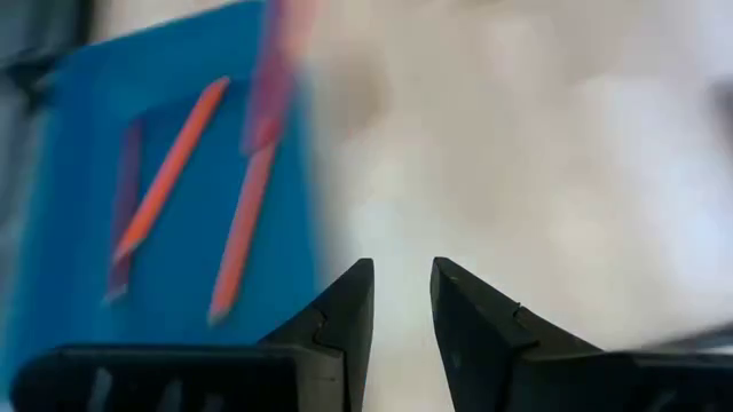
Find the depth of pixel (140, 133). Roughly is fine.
336 millimetres.
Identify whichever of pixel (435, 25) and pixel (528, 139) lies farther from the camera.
Pixel (435, 25).
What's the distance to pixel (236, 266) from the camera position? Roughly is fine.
274 millimetres.
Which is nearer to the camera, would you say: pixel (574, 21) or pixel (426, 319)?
Pixel (426, 319).
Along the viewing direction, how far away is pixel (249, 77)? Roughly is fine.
333 millimetres.
